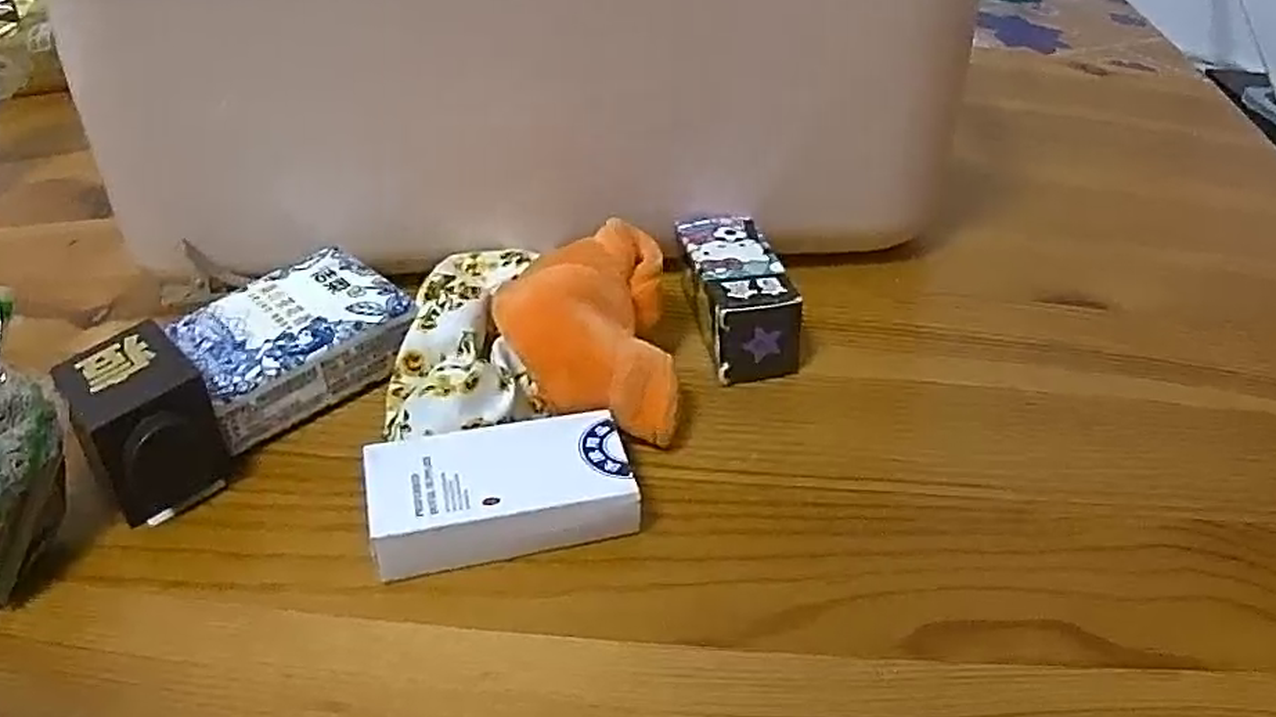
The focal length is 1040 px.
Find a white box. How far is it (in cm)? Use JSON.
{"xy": [498, 492], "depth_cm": 21.9}
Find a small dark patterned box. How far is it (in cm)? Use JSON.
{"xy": [739, 298], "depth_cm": 25.7}
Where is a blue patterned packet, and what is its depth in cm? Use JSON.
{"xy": [296, 338], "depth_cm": 25.6}
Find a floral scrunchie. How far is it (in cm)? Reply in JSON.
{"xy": [454, 353], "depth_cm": 24.9}
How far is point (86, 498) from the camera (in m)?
0.246
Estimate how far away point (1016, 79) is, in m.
0.462
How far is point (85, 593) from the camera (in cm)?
22.1
